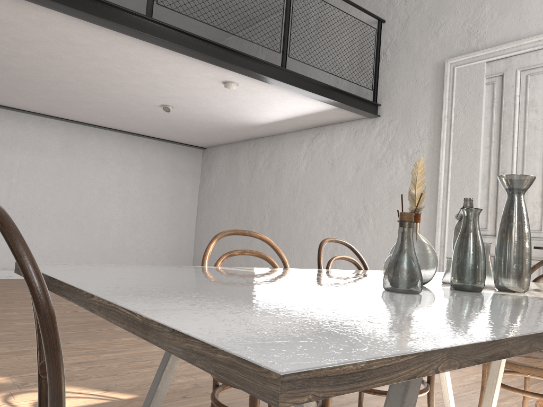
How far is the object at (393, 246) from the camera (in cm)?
138.1
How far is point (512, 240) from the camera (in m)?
1.507
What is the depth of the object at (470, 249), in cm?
145.9
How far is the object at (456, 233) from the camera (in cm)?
158.8
